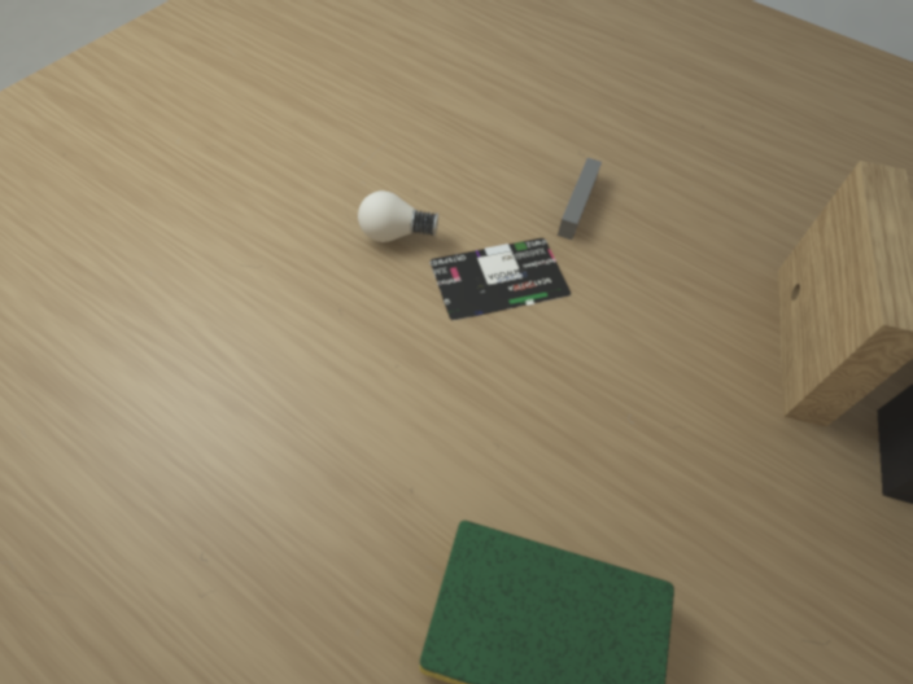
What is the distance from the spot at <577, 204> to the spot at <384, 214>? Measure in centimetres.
Around 14 centimetres.
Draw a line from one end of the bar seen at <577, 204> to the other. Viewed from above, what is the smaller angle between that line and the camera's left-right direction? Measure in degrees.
Around 69 deg.
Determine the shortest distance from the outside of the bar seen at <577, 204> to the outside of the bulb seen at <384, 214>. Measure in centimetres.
Around 9 centimetres.
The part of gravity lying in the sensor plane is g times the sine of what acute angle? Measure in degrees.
Around 33 deg.
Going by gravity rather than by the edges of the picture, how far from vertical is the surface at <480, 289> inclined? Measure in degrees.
Around 90 deg.
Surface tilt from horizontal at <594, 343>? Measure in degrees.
Around 0 deg.
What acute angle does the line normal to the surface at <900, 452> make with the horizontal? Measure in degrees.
Around 0 deg.
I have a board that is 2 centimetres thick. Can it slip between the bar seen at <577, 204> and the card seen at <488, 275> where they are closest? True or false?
False.
